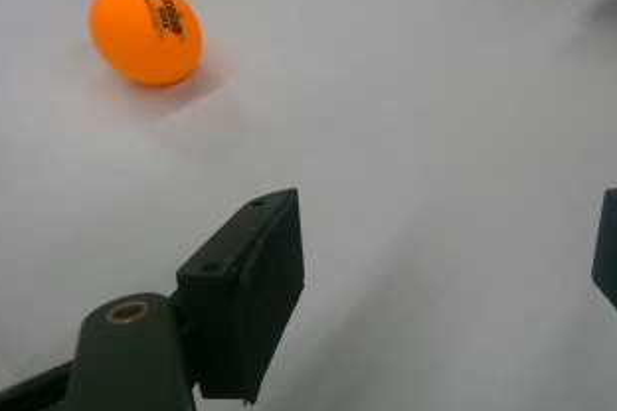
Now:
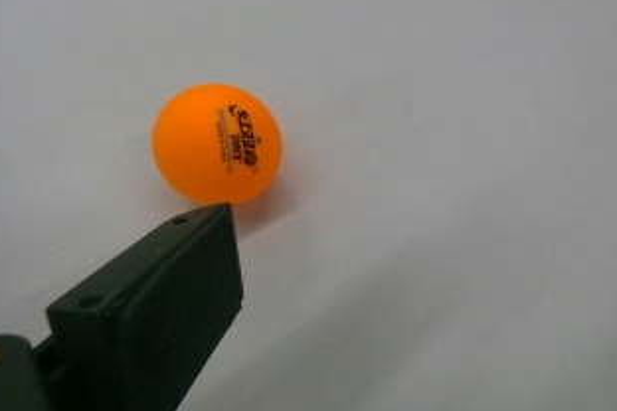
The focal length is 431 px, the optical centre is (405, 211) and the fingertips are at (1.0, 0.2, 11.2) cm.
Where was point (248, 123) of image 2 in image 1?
[169, 0]
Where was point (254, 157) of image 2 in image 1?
[179, 27]
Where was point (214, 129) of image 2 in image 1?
[144, 4]
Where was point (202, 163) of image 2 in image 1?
[138, 32]
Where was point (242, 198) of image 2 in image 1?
[175, 68]
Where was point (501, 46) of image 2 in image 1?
out of view
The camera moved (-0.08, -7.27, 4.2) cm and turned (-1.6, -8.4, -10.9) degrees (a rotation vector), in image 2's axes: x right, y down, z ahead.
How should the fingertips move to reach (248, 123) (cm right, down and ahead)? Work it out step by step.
In image 1: (169, 0)
Lens distortion: small
Without the rotation = (169, 0) rotated by (1.6, 8.4, 10.9) degrees = (284, -36)
Shift in y = -36 - 123 = -159 px
Pixels from centre = -36 - 211 = -247 px
Depth = (focal length * move down - pixels from centre * move ahead) / shift = (431 * (-7.27) - (-247) * 4.2) / (-159) = (-3133.37 - (-1037.4)) / (-159) = -2095.97 / (-159) = 13.2 cm
Right of the camera = (x - centre x) * depth / focal length = (248 - 405) * 13.2 / 431 = -4.8 cm
Down from the camera = (y - centre y) * depth / focal length = (123 - 211) * 13.2 / 431 = -2.7 cm
Offset = (right, down, depth) - fingertips = (-4.8, -2.7, 13.2) - (1.0, 0.2, 11.2) = (-5.8, -2.9, 2.0) cm
Between the fingers? no
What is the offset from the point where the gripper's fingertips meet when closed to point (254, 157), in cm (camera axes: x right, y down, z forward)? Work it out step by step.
In image 1: (179, 27)
Lens distortion: small
Without the rotation = (179, 27) rotated by (1.6, 8.4, 10.9) degrees = (289, -9)
Shift in y = -9 - 157 = -166 px
Pixels from centre = -9 - 211 = -220 px
Depth = (focal length * move down - pixels from centre * move ahead) / shift = (431 * (-7.27) - (-220) * 4.2) / (-166) = (-3133.37 - (-924)) / (-166) = -2209.37 / (-166) = 13.3 cm
Right of the camera = (x - centre x) * depth / focal length = (254 - 405) * 13.3 / 431 = -4.7 cm
Down from the camera = (y - centre y) * depth / focal length = (157 - 211) * 13.3 / 431 = -1.7 cm
Offset = (right, down, depth) - fingertips = (-4.7, -1.7, 13.3) - (1.0, 0.2, 11.2) = (-5.7, -1.9, 2.1) cm
Between the fingers? no
